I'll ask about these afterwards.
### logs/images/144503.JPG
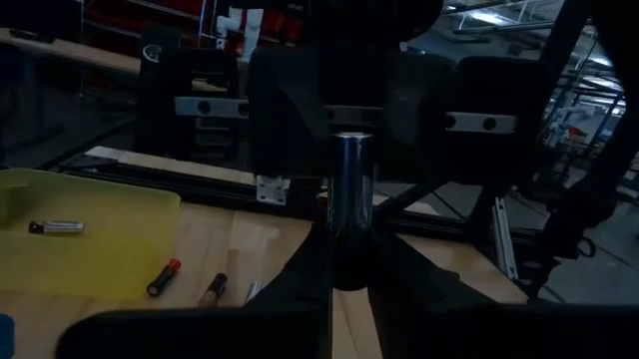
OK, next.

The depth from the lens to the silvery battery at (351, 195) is 0.10 metres.
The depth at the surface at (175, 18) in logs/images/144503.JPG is 3.17 metres.
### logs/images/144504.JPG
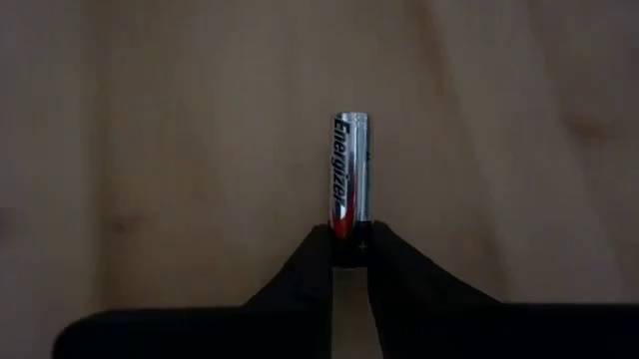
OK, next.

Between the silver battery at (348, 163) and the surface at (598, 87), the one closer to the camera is the silver battery at (348, 163).
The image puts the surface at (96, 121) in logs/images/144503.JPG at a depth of 3.10 metres.
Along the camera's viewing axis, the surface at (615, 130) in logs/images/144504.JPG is 0.13 metres out.
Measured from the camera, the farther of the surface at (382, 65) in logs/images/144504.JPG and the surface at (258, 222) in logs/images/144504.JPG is the surface at (382, 65) in logs/images/144504.JPG.
